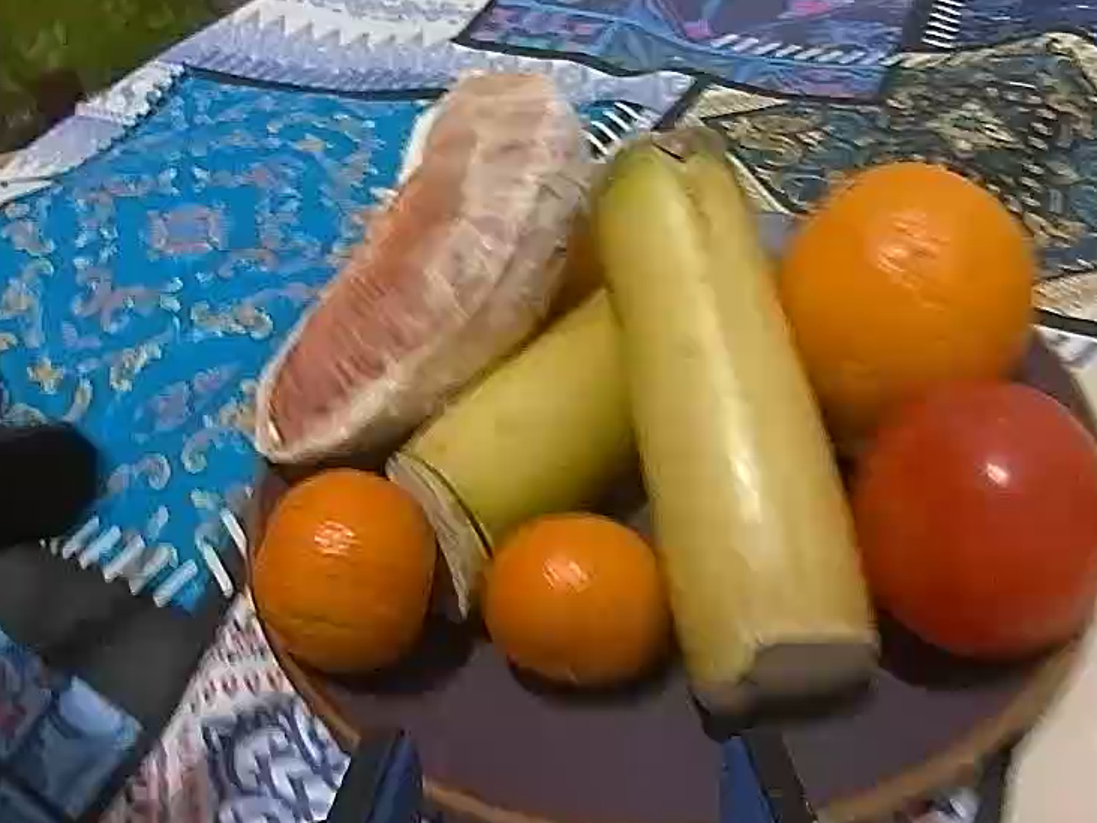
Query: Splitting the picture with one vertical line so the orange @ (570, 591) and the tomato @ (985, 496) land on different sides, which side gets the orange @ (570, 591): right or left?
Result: left
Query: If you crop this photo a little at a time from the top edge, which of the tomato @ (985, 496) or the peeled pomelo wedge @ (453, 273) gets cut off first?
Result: the peeled pomelo wedge
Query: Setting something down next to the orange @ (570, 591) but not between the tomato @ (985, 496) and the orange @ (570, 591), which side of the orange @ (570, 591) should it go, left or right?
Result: left
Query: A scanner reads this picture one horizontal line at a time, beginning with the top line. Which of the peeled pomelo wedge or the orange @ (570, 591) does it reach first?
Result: the peeled pomelo wedge
